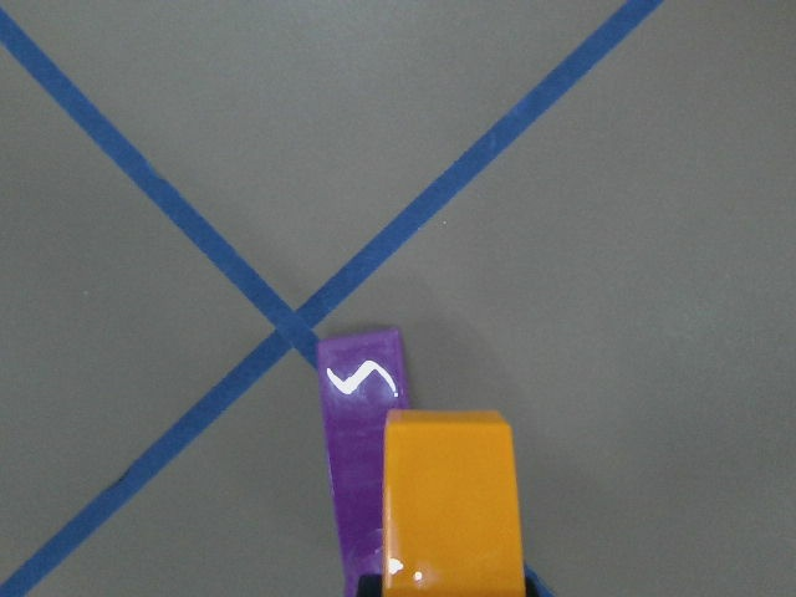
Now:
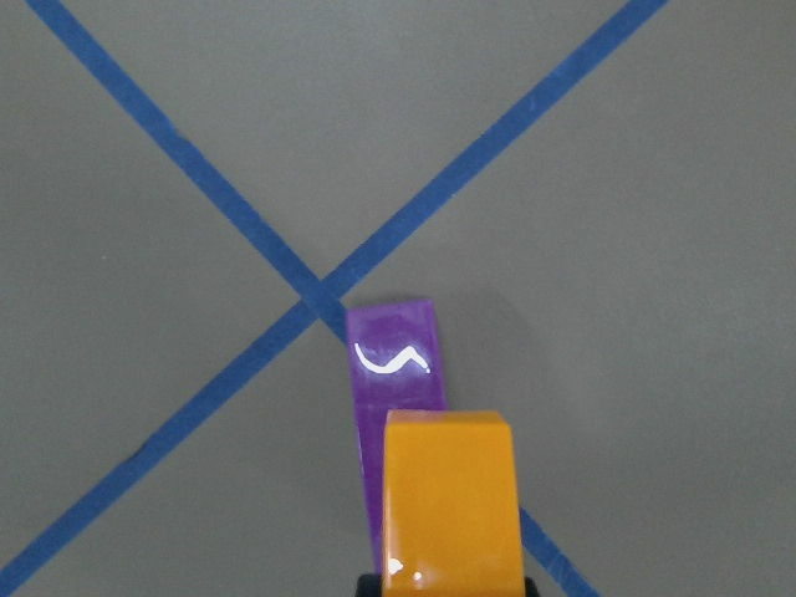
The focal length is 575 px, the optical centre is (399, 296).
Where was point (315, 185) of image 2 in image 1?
[287, 220]
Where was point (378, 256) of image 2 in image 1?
[349, 288]
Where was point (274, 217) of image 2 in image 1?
[248, 251]
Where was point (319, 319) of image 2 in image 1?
[292, 348]
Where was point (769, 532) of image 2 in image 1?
[728, 549]
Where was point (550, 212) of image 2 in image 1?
[513, 243]
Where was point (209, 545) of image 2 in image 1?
[192, 564]
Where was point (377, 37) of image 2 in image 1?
[344, 76]
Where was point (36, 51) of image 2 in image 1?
[17, 94]
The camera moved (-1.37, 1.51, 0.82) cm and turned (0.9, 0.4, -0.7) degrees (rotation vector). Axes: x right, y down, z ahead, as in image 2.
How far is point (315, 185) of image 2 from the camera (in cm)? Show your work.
Match in image 1: (287, 220)
Lens distortion: small
Corrected for the turn = (287, 220) rotated by (-0.9, -0.4, 0.7) degrees = (284, 228)
Shift in y = 228 - 185 = 43 px
Pixels from centre = 228 - 296 = -68 px
Depth = (focal length × move down - pixels from centre × move ahead) / shift = (575 × 1.51 - (-68) × 0.82) / 43 = (868.25 - (-55.76)) / 43 = 924.01 / 43 = 21.5 cm
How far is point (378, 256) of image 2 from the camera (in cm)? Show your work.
Match in image 1: (349, 288)
Lens distortion: small
Corrected for the turn = (349, 288) rotated by (-0.9, -0.4, 0.7) degrees = (345, 296)
Shift in y = 296 - 256 = 40 px
Pixels from centre = 296 - 296 = 0 px
Depth = (focal length × move down - pixels from centre × move ahead) / shift = (575 × 1.51 - 0 × 0.82) / 40 = (868.25 - 0) / 40 = 868.25 / 40 = 21.7 cm
